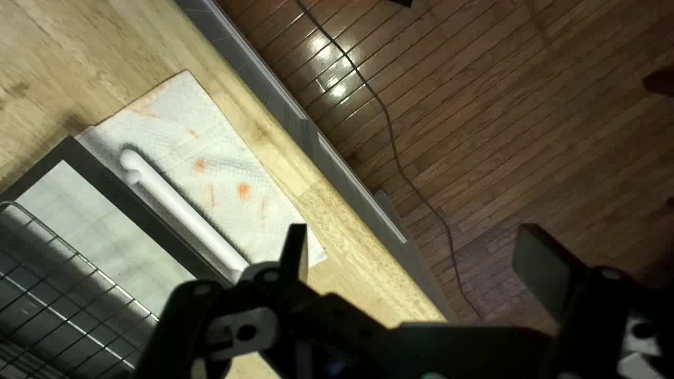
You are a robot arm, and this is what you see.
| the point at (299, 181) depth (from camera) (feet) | 1.5 |
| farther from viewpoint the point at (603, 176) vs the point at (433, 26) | point at (603, 176) |
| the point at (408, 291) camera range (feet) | 1.7 |
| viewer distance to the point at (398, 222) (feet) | 4.1 |
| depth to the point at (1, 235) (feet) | 1.4 |
